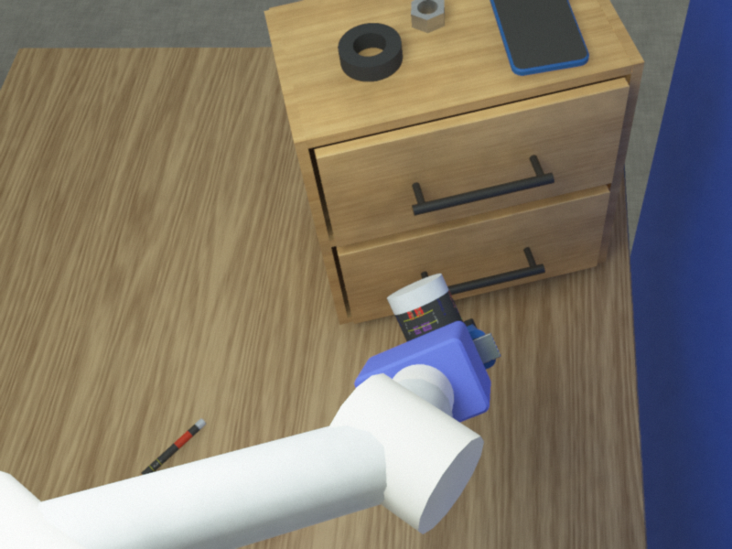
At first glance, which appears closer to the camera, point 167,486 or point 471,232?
point 167,486

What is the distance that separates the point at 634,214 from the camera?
6.294ft

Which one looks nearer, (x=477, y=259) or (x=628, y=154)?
(x=477, y=259)

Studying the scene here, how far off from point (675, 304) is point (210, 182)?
666mm

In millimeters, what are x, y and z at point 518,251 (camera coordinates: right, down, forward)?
(172, -26, 1038)

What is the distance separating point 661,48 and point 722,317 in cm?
133.8

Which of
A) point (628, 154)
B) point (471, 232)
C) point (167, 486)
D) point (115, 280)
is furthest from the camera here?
point (628, 154)

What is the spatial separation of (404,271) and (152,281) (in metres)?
0.35

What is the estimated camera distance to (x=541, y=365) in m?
1.05

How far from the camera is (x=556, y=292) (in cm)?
110.1

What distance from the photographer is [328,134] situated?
0.84 meters

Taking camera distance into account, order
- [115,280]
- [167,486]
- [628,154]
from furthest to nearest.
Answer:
[628,154] → [115,280] → [167,486]

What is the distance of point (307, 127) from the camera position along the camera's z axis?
84.8 cm

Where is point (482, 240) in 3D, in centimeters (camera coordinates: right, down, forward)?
(12.8, -3.8, 100.6)

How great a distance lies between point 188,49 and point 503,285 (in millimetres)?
647

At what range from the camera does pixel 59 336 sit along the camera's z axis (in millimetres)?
1141

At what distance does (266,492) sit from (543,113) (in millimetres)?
519

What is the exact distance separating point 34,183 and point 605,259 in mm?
783

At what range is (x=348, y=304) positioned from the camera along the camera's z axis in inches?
43.67

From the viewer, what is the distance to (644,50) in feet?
7.15

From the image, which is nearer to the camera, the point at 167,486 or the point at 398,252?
the point at 167,486

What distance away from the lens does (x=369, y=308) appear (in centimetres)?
107.0

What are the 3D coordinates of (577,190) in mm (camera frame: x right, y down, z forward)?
(228, -90, 989)
